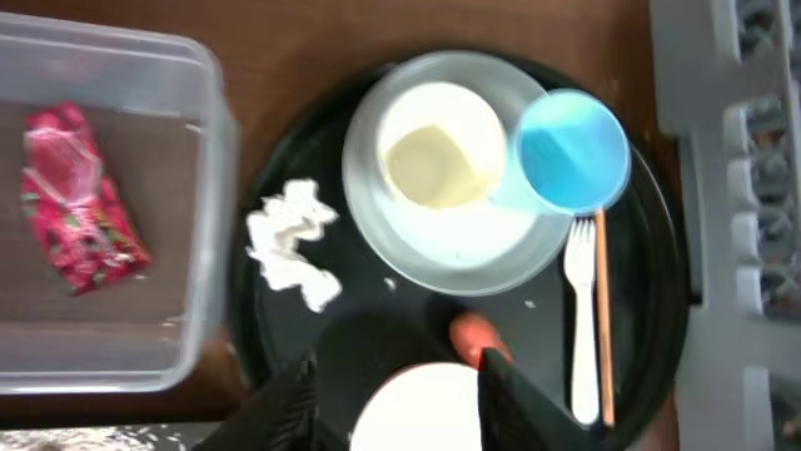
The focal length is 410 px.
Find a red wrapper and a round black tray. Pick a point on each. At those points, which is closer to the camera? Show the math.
Red wrapper: pixel (79, 198), depth ≈ 28.0 cm
Round black tray: pixel (645, 315), depth ≈ 34.5 cm
Depths: 28.0 < 34.5
Closer to the camera: red wrapper
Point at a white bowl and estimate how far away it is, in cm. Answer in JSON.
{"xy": [426, 424], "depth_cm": 29.1}
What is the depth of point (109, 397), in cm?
28.6
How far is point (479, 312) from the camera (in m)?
0.33
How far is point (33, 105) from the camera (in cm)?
29.4
